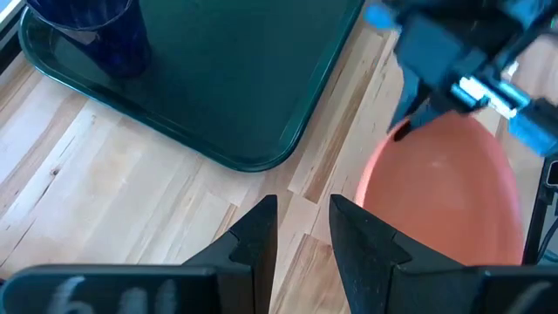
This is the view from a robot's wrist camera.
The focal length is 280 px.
The distance from the camera to pixel (511, 91) is 20.3 centimeters.
Of the pair pixel (106, 235) and pixel (248, 74), the one farther out is pixel (248, 74).
The range from the camera to pixel (35, 191) is 31.4 centimeters.
In this photo, of pixel (355, 15) and pixel (449, 139), the more distant one is pixel (355, 15).
The distance from the camera to pixel (16, 186) is 31.1 centimeters.
Pixel (355, 15) lies at a distance from pixel (449, 139) of about 23.7 centimeters.
